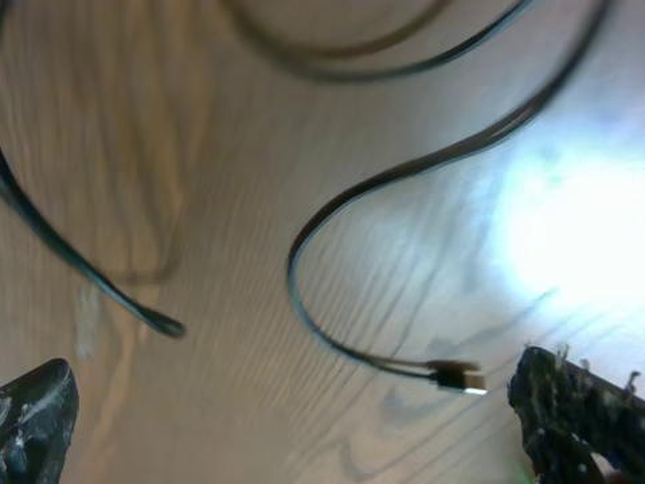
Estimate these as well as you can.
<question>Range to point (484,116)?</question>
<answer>8.4 in</answer>
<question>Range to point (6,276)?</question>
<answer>11.7 in</answer>
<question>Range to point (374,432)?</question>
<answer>13.9 in</answer>
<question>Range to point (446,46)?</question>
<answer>7.8 in</answer>
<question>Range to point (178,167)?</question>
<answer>9.4 in</answer>
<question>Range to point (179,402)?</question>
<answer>14.1 in</answer>
